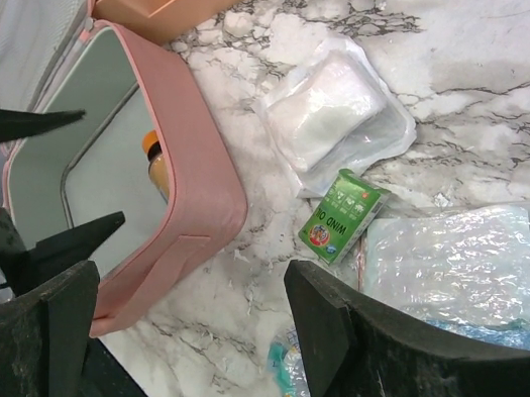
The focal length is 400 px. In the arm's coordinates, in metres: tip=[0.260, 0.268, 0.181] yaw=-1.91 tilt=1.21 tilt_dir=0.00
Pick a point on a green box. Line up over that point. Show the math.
Green box: at (340, 218)
Going straight down, the gripper lands at: (357, 281)
Gap right in the image ~ 0.001 m
Gap up in the image ~ 0.040 m
Image right, in the arm's axes = (cos(yaw), sin(yaw)) = (cos(-1.91), sin(-1.91)) = (-0.333, -0.943)
Image up, in the arm's axes = (-sin(yaw), cos(yaw)) = (0.943, -0.333)
Move = gap right * image right + gap up * image up = 0.001 * (-0.333, -0.943) + 0.040 * (0.943, -0.333) = (0.037, -0.014) m
New position = tip + move = (0.260, 0.268) + (0.037, -0.014) = (0.297, 0.254) m
Length of the move = sqrt(0.037**2 + (-0.014)**2) = 0.040 m
Lined up before the move (within 0.02 m)? 0.040 >= 0.02, so no
